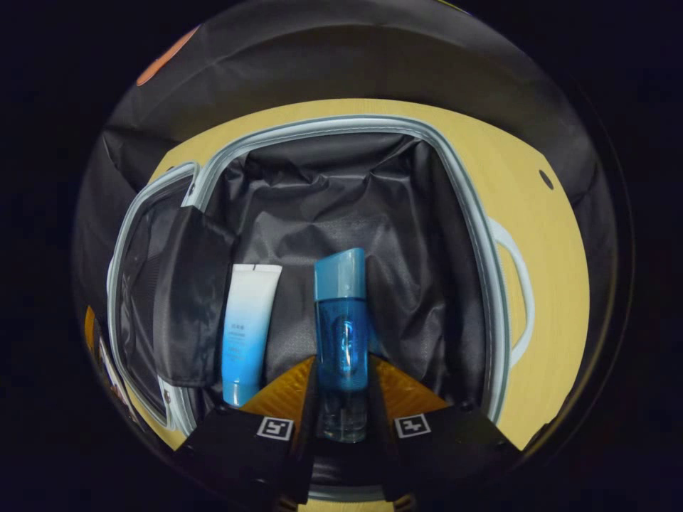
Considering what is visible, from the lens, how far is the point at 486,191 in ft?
0.83

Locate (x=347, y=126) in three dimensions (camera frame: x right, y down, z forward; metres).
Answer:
(0.006, -0.145, 0.187)

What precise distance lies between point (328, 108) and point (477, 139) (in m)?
0.28

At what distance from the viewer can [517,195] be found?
248 millimetres

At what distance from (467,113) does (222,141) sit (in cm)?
53.2

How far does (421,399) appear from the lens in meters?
0.08

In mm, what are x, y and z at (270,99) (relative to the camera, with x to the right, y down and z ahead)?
(-168, -420, 385)

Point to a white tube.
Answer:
[247,327]

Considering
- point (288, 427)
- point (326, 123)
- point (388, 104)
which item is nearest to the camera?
point (288, 427)

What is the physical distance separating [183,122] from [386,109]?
1.939ft

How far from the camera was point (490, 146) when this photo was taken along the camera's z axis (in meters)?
0.28

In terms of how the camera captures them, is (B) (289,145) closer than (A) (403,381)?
No

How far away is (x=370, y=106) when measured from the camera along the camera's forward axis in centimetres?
33.7

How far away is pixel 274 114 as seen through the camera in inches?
14.23

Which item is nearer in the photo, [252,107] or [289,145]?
[289,145]

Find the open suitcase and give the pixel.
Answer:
[491,284]

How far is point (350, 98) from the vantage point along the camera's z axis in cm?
37.1

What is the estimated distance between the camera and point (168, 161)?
0.37 meters

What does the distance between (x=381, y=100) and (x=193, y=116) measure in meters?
0.53
